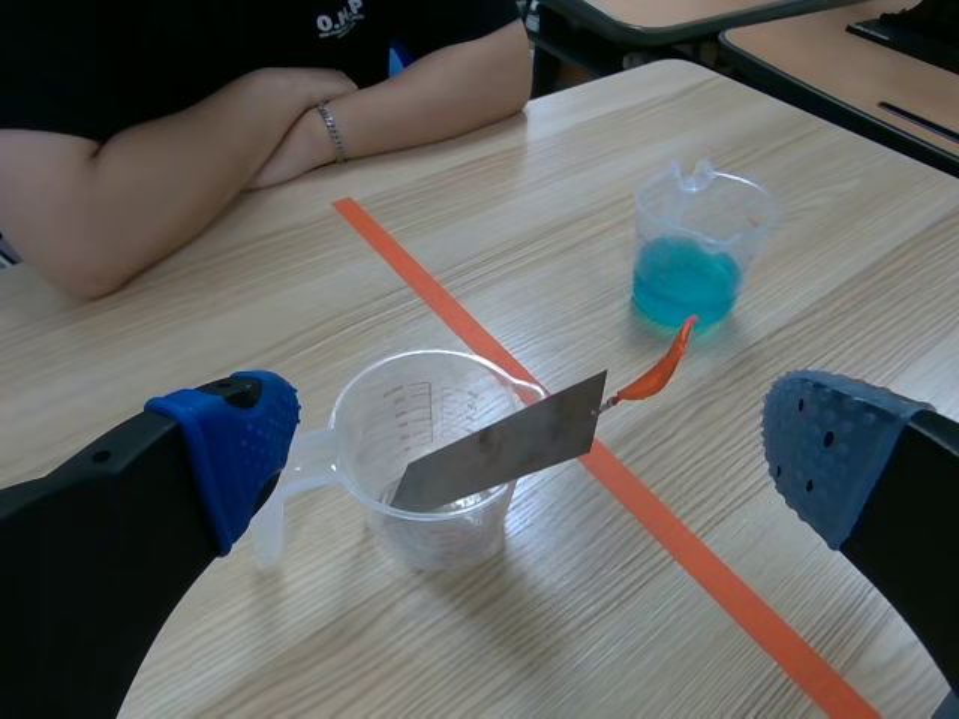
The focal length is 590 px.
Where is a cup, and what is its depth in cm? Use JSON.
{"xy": [414, 403], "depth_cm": 31.5}
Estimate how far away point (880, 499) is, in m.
0.08
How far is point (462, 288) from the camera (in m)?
0.46
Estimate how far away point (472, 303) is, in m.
0.45
